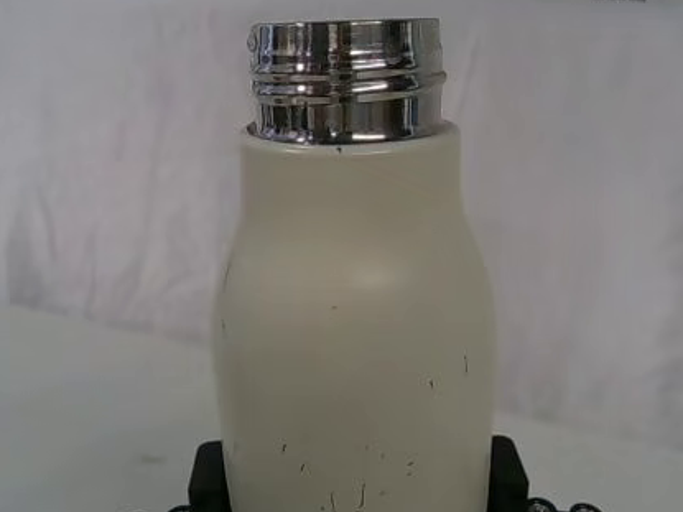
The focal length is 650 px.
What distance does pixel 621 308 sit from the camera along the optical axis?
0.51m

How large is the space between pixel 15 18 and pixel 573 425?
0.64m

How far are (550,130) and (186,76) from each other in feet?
1.04

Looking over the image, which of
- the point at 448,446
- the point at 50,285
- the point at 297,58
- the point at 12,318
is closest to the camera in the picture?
the point at 297,58

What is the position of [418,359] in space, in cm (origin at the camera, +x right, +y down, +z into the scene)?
(1.5, 2.1, 12.9)

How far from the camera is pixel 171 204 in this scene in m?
0.61

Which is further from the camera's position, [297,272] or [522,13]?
[522,13]

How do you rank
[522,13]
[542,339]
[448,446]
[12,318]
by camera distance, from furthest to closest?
[12,318] → [542,339] → [522,13] → [448,446]

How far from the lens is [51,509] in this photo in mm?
345

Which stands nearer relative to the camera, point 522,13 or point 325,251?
point 325,251

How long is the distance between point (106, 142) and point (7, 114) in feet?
0.40

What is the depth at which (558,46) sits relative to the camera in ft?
1.57

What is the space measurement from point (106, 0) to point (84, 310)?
0.31 meters

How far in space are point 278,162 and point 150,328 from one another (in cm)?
56.6

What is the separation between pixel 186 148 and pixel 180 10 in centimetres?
12.1

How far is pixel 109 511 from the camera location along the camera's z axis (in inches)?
13.73

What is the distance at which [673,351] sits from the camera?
19.74 inches

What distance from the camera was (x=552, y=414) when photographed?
542 millimetres

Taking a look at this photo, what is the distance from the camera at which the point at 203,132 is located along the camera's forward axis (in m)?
0.58

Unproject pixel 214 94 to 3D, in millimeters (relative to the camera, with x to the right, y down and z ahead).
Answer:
(-112, -143, 572)

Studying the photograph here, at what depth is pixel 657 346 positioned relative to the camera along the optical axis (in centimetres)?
50.5

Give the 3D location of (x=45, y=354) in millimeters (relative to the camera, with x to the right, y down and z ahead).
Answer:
(-243, 81, 527)

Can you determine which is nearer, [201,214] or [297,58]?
[297,58]
